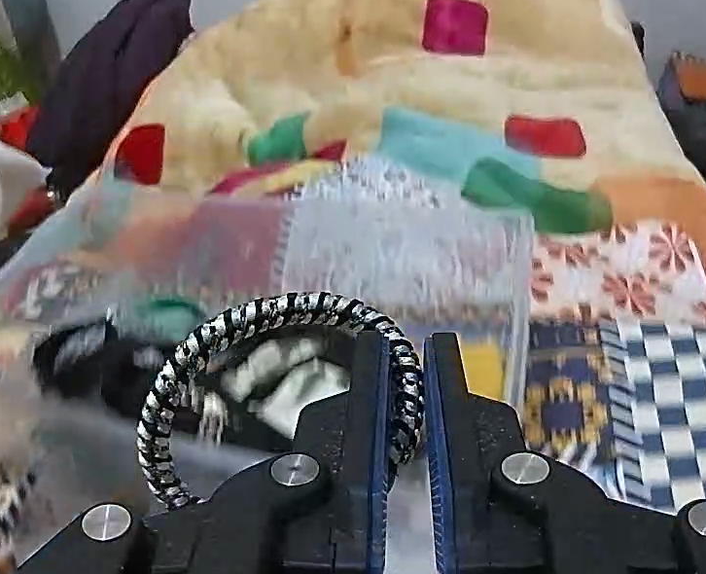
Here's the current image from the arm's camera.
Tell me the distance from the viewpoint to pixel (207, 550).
roughly 6.9 cm

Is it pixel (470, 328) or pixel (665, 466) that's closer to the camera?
pixel (665, 466)

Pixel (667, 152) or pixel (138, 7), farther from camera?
pixel (138, 7)

